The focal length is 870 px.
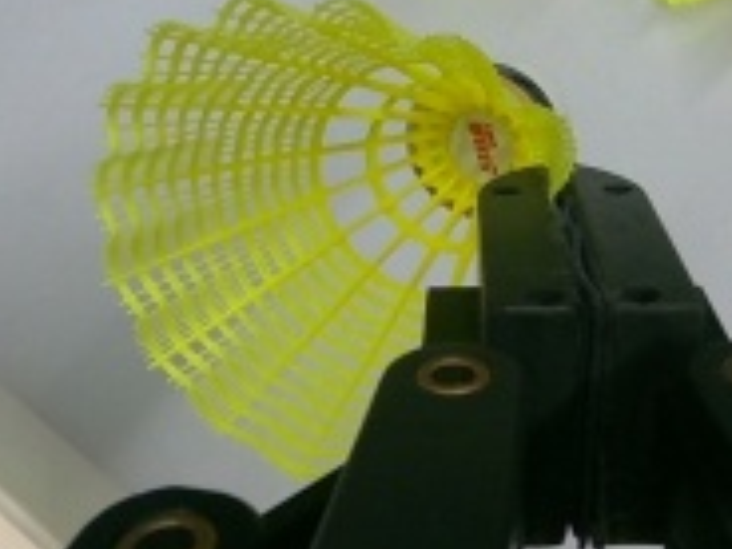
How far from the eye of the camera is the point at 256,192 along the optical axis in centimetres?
17.0

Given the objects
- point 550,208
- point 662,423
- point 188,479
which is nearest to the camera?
point 662,423

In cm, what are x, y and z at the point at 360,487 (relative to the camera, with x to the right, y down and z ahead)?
(0.0, 1.6, 6.5)

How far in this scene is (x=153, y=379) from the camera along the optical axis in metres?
0.27

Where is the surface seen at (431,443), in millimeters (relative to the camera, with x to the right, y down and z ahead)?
(5, 14, 70)

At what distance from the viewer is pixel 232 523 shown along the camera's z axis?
66mm

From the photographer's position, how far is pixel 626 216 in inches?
4.20

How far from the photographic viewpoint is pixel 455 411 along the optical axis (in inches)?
2.90

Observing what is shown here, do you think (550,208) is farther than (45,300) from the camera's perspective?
No

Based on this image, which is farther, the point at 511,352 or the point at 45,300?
the point at 45,300

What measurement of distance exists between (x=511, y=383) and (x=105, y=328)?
8.46 inches

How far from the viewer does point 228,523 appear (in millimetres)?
66

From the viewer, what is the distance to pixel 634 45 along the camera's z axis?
0.31 meters

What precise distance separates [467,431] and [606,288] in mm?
25

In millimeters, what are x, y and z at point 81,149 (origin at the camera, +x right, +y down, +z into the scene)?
(-88, -39, 287)

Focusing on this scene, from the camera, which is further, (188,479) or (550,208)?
(188,479)

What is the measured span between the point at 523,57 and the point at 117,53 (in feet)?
0.45

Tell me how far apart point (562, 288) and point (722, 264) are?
0.741ft

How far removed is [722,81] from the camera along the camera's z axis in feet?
1.01

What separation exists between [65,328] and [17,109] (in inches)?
2.87

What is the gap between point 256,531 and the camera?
6.6 centimetres

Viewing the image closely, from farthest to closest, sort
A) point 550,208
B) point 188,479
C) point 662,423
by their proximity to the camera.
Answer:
point 188,479 → point 550,208 → point 662,423

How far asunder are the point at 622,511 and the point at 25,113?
25.3 centimetres
